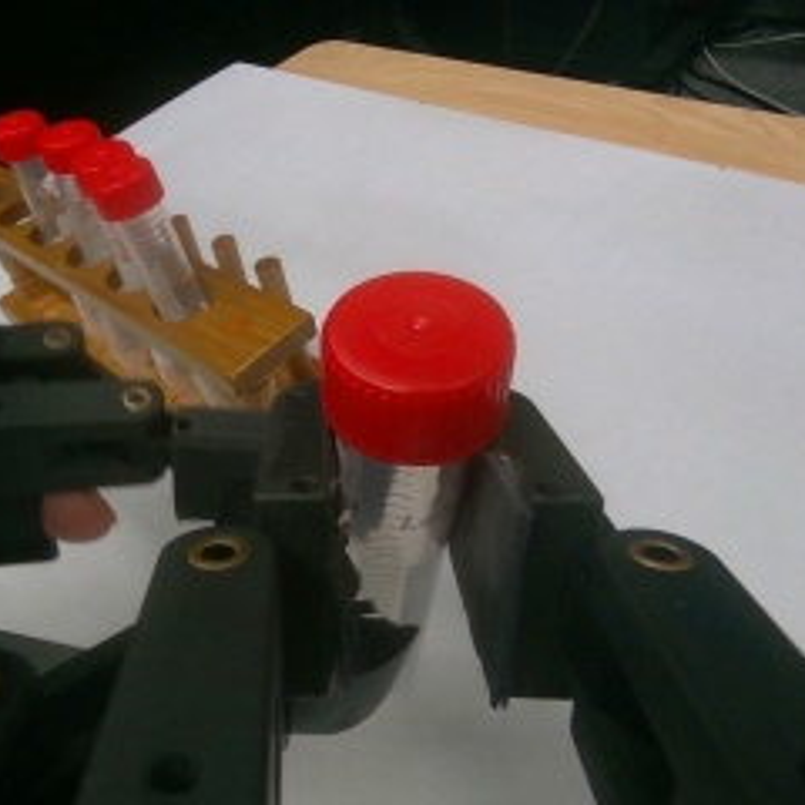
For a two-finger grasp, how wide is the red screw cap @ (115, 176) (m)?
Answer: 0.018m
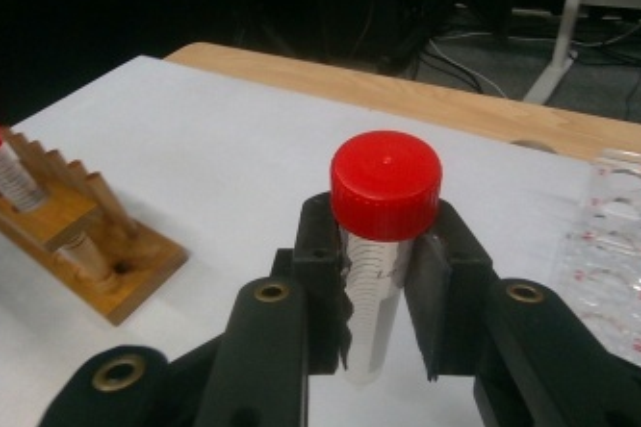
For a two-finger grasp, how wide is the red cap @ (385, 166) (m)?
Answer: 0.017m
